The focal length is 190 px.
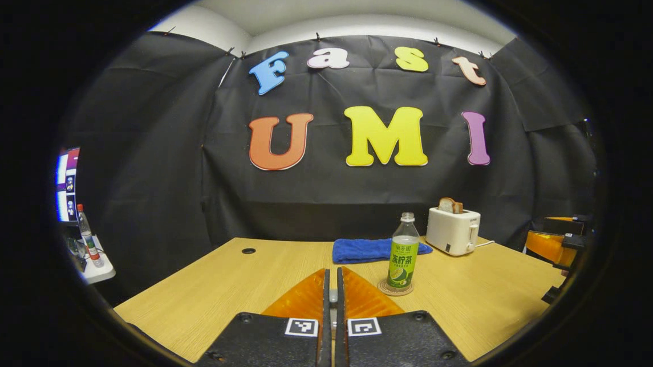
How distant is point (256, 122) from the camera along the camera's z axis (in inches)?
30.78

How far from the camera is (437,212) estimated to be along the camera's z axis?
0.548m

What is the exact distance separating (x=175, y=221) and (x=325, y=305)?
0.838 metres

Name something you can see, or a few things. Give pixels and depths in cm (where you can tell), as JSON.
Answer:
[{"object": "water bottle", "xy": [403, 251]}, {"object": "blue towel", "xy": [366, 250], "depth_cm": 52.9}]

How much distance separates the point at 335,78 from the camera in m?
0.744

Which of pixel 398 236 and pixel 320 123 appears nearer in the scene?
pixel 398 236

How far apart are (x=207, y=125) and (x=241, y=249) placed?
72.2 cm

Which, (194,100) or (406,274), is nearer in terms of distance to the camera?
(406,274)

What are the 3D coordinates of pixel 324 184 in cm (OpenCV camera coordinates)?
(-0.7, 0.4, 71.0)

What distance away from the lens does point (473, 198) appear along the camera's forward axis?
613 mm

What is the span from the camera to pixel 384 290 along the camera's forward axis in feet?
1.078

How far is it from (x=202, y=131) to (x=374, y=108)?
837 mm

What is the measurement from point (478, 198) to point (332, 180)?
0.672 metres

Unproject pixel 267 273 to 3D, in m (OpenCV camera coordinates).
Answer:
(-0.163, 0.274, 0.418)

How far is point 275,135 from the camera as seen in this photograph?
0.765 meters

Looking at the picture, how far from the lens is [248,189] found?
734 mm

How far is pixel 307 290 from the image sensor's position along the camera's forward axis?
0.339 feet

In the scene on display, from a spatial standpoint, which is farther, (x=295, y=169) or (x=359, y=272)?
(x=295, y=169)
